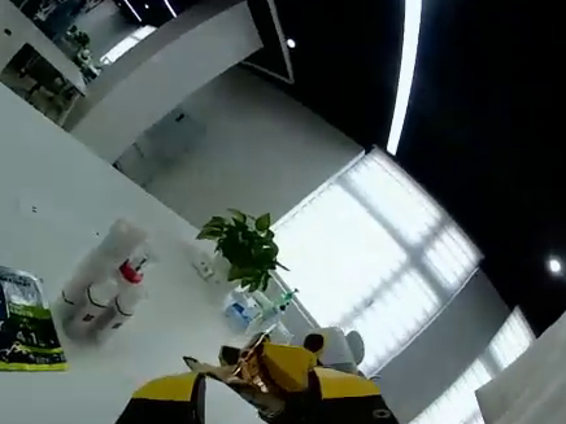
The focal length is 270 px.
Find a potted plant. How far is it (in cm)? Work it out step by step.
Location: (244, 237)
Endpoints: (227, 218), (271, 278)
Span in the image = √((271 - 227)² + (278 - 218)²) = 74 px
Physical span ≈ 32.9 cm
Distance = focal length · physical span / span in the image = 270 · 32.9 / 74 = 120.0 cm
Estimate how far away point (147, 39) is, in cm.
209.6
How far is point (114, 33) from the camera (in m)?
3.676
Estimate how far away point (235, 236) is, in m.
1.115
